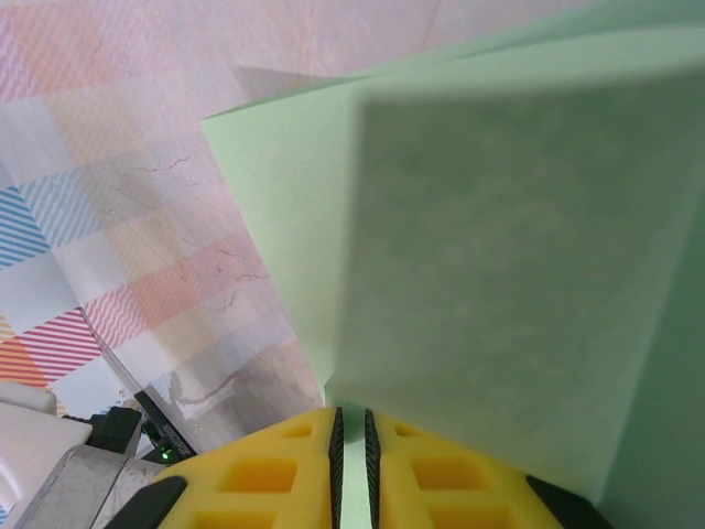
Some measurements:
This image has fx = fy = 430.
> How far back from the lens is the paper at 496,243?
5.1cm
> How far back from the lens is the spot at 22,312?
54.4cm
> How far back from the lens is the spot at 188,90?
9.2cm
